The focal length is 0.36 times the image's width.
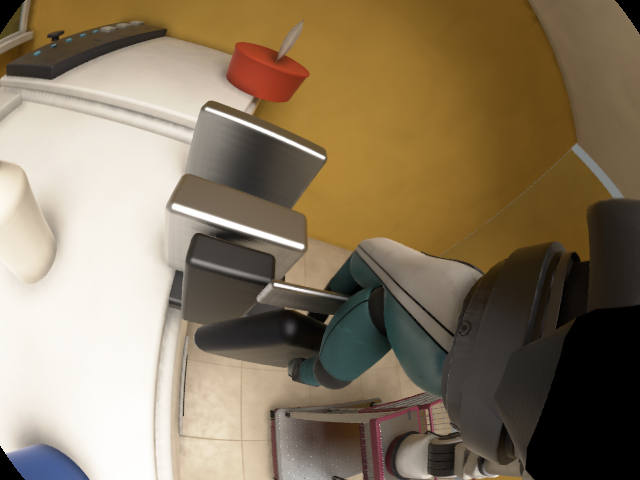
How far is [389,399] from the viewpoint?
1.506 m

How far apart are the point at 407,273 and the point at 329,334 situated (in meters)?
0.044

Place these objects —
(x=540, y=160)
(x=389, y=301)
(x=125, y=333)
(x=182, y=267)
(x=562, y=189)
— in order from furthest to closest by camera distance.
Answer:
(x=562, y=189) > (x=540, y=160) > (x=182, y=267) > (x=125, y=333) > (x=389, y=301)

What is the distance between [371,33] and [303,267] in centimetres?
167.1

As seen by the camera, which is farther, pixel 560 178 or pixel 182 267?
pixel 560 178

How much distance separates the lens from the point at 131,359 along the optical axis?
0.565 feet

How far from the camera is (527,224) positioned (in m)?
1.840

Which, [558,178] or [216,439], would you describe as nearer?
[216,439]

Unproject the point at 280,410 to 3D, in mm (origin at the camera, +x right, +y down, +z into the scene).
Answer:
(-211, 911, 978)

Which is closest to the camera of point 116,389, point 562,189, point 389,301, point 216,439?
point 389,301

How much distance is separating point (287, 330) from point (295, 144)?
0.959 ft

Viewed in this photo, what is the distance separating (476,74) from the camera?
892 millimetres

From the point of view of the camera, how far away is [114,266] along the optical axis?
21.2cm

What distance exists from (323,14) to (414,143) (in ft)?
3.178

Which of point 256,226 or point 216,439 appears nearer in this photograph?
point 256,226

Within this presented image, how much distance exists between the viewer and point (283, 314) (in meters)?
0.116

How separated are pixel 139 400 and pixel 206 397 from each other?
3.647 feet

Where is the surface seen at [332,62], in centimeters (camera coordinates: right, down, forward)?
(6.4, -90.5, 92.5)

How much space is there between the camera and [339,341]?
8.9cm

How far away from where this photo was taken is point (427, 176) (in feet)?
5.101

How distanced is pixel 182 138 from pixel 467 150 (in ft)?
5.660

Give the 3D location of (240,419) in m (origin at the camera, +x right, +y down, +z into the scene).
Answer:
(-0.442, 0.998, 0.948)

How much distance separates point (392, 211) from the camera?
1.849 metres
